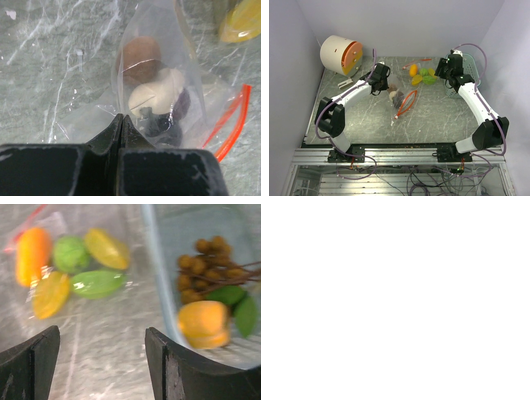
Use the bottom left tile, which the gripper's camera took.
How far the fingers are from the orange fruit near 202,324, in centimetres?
It measures 13.7 cm.
